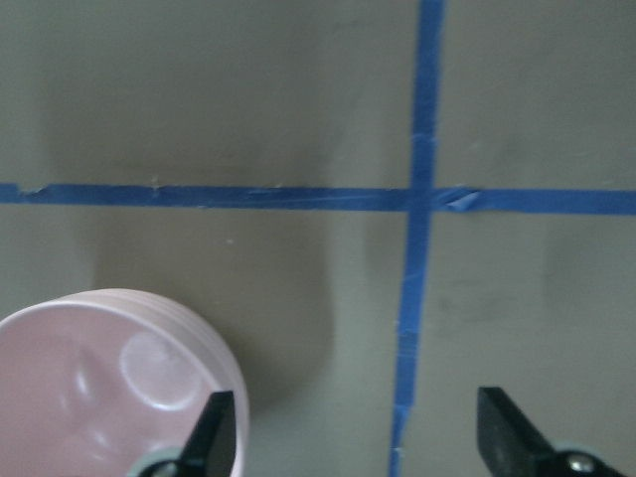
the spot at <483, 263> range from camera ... 20 cm
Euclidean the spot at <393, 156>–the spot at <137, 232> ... 12 cm
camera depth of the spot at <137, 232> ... 22 cm
